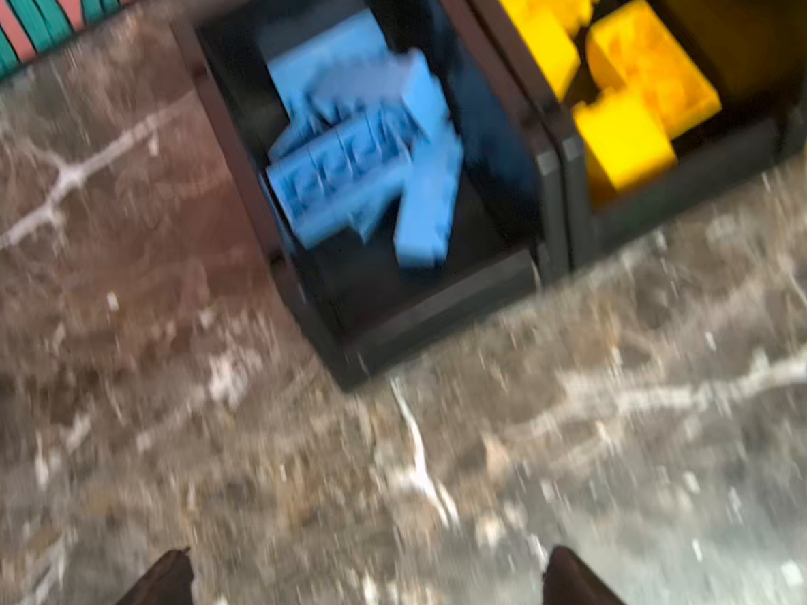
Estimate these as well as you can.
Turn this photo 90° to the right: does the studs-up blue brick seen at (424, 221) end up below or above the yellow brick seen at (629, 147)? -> above
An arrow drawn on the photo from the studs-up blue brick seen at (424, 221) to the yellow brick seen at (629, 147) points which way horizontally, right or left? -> right
